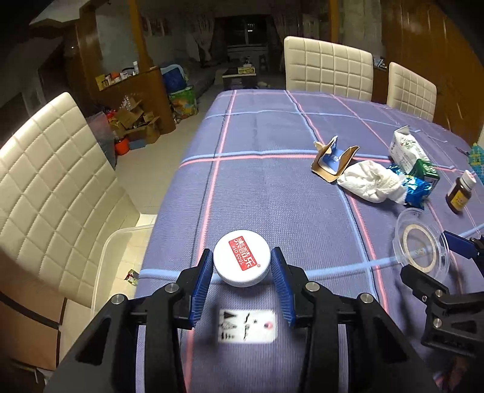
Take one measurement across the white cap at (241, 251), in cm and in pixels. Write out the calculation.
Physical span ~ 4.0 cm
Edge pixels: (241, 229), (241, 287)
Apparent span = 287 - 229 = 58 px
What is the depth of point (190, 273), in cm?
9.0
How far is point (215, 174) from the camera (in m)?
0.232
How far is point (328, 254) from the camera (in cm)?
14.9
